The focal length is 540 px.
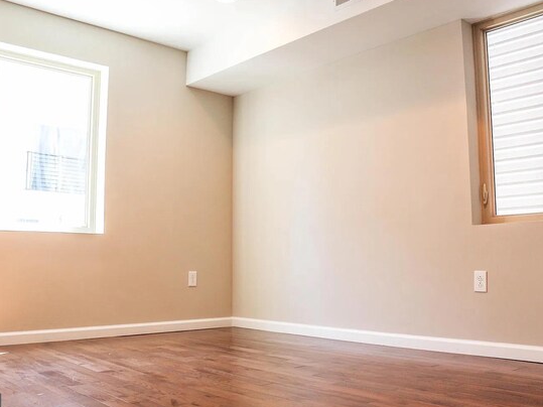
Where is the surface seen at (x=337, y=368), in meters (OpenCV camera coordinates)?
(0.32, 0.79, 2.62)

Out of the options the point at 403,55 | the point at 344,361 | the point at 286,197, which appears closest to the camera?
the point at 344,361

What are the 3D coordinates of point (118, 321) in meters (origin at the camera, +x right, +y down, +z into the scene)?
(-1.10, 0.85, 3.89)

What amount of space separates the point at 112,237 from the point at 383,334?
78.8 inches

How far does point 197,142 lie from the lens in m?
4.47

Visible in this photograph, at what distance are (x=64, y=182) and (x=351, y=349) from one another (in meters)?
2.26

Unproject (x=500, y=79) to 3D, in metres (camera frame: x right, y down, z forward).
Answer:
(1.32, -0.72, 3.19)

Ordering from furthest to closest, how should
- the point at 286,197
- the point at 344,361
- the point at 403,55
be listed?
1. the point at 286,197
2. the point at 403,55
3. the point at 344,361

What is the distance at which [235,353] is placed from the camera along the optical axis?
3087mm

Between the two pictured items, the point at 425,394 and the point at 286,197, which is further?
the point at 286,197

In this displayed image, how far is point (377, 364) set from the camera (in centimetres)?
273

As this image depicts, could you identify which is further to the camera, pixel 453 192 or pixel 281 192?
pixel 281 192

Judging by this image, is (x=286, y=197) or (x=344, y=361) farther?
(x=286, y=197)

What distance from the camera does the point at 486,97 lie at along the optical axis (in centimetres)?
322

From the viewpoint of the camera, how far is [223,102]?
469cm

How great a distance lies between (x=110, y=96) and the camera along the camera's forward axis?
398 centimetres

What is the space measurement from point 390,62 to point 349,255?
1298 mm

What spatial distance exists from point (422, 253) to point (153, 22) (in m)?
2.45

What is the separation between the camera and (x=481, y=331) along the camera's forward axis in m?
3.01

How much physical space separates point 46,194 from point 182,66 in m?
1.53

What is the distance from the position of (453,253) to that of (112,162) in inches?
95.4

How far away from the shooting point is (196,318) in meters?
4.33

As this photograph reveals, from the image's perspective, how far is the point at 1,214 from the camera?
3.50 metres
